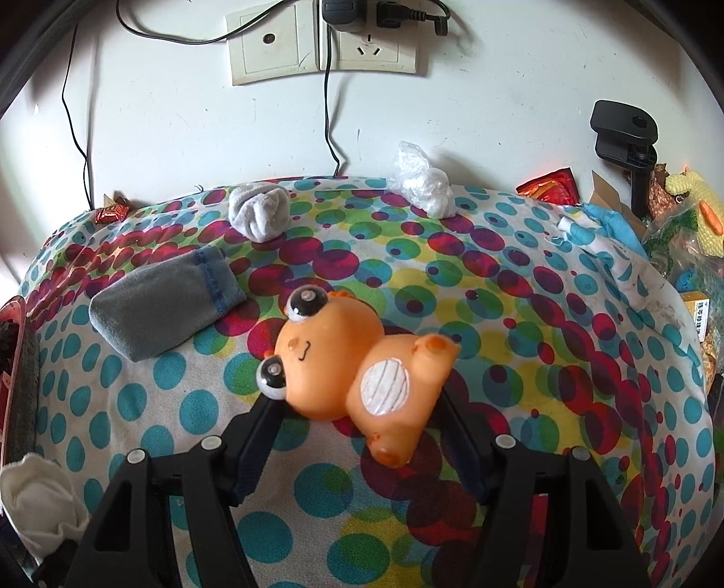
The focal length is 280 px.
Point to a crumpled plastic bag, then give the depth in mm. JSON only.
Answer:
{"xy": [423, 180], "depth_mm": 199}

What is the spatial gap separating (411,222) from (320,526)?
0.21 metres

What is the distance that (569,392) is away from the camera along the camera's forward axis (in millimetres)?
117

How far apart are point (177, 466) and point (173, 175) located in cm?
32.7

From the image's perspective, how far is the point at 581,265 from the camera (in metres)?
0.18

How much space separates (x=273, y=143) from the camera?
0.24 meters

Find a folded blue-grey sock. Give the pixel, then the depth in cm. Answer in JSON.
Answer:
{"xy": [167, 303], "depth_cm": 13.4}

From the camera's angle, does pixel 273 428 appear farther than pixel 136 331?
No

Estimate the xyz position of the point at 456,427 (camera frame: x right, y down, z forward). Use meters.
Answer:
(0.033, 0.038, 0.081)

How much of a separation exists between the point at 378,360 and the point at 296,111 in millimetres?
251

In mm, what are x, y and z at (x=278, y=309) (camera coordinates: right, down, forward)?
(-46, -2, 159)

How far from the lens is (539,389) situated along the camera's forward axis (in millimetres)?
121

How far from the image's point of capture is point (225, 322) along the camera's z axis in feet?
0.50

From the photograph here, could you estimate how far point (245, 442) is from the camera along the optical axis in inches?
2.87

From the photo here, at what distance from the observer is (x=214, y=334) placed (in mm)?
148

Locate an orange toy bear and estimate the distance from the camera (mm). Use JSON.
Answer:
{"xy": [343, 357], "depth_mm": 91}

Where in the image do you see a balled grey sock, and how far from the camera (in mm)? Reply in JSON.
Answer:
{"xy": [260, 212], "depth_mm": 181}

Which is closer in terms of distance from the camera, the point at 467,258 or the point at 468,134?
the point at 467,258

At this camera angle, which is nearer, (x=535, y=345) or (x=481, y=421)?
(x=481, y=421)

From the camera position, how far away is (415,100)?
20.0 centimetres

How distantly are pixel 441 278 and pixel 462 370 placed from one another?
2.58 inches
